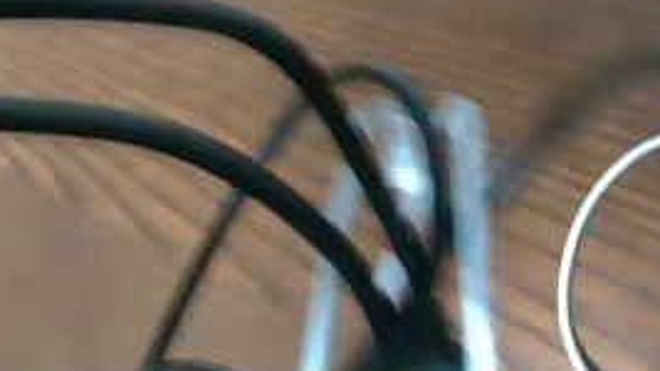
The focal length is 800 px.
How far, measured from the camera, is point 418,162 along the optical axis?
0.324m

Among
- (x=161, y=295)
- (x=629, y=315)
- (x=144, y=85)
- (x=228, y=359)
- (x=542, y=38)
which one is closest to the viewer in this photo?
(x=629, y=315)

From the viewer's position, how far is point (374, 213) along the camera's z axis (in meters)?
0.331

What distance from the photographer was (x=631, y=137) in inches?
10.82

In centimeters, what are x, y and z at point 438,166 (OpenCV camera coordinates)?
(4.3, -0.7, 31.8)

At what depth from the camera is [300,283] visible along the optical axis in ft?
1.144

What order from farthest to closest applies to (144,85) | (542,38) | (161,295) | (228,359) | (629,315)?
(144,85), (161,295), (228,359), (542,38), (629,315)

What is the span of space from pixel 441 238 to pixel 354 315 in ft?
0.170

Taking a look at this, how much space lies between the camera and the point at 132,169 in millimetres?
432

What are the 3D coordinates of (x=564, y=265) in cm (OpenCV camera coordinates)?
(8.3, 2.8, 27.9)

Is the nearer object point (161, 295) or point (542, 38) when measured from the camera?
point (542, 38)

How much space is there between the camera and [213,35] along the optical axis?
416mm

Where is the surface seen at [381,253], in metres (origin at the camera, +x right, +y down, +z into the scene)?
(0.021, 0.028, 0.326)

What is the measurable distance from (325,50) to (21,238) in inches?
9.13

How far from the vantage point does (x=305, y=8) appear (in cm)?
38.1

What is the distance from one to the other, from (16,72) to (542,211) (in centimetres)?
37.1

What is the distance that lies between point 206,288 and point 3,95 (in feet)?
0.767

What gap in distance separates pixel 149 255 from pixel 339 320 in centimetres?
12.4

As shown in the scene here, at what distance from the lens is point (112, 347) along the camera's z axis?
41.3 centimetres

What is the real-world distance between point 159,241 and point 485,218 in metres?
0.180

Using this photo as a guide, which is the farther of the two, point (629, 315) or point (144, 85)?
point (144, 85)

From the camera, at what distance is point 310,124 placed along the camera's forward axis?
364 mm
